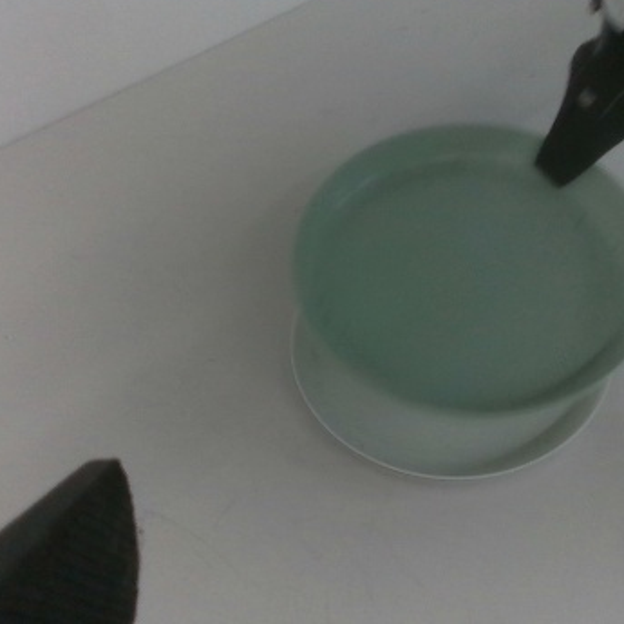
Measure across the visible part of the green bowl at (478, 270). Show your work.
Actual size: about 19.7 cm
Edges: (474, 127), (474, 474)
Size in the image = 474 - 127 = 347 px
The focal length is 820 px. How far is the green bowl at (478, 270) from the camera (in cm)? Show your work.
Depth = focal length * actual size / size in the image = 820 * 19.7 / 347 = 46.6 cm
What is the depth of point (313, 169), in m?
0.641
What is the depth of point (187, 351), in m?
0.520
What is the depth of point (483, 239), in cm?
45.5
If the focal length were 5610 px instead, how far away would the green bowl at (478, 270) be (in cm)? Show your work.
Depth = focal length * actual size / size in the image = 5610 * 19.7 / 347 = 318.5 cm
